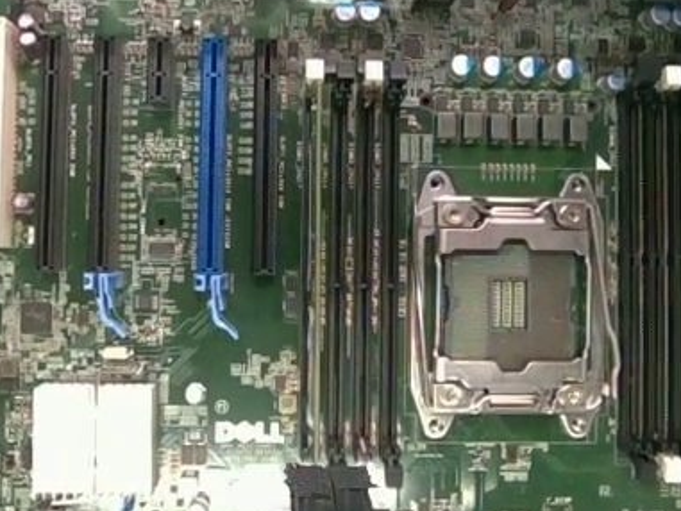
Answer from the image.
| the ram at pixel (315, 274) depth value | 27.4 cm |
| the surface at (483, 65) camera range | 27.5 cm |
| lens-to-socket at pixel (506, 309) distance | 28.0 cm |
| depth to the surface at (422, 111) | 28.0 cm |
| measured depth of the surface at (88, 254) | 26.4 cm |
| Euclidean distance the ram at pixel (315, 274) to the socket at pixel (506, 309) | 7.6 cm |
